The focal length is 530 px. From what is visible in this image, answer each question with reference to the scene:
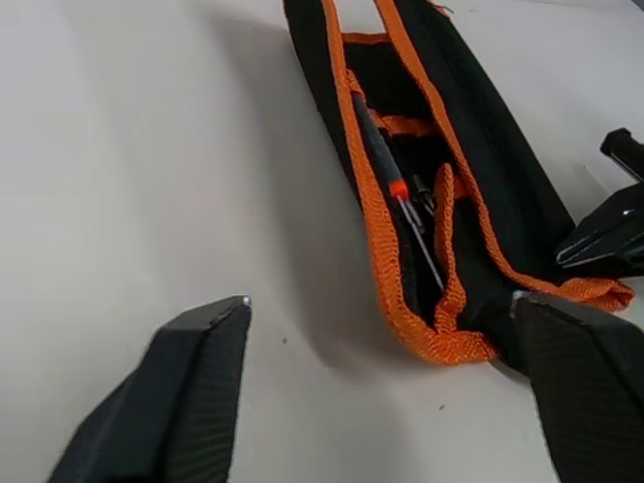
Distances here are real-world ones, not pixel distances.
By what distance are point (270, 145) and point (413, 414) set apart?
0.095 m

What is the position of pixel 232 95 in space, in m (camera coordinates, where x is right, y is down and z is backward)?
(-0.030, -0.050, -0.181)

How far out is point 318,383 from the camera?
123 millimetres

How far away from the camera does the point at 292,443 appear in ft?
0.360

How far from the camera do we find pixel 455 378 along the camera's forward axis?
5.52 inches

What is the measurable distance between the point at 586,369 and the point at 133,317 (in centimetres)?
9.0

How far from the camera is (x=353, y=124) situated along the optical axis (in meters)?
0.153

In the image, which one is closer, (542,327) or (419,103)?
(542,327)

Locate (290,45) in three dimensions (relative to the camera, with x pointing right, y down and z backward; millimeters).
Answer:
(-12, -78, -213)

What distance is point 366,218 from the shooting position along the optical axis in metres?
0.137

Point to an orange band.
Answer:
[398,189]

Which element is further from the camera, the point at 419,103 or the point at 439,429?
the point at 419,103

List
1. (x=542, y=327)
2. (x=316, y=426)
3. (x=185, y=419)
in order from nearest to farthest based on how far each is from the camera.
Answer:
(x=185, y=419) → (x=542, y=327) → (x=316, y=426)

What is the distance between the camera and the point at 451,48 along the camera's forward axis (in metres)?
0.235

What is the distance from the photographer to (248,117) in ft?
0.579

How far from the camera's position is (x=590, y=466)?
0.069 meters

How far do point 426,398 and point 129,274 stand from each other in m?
0.079

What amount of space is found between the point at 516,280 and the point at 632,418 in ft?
0.393
